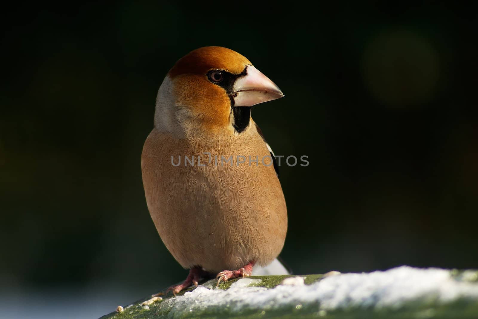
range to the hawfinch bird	328 mm
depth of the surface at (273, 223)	346 mm
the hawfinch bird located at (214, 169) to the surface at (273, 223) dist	44 mm
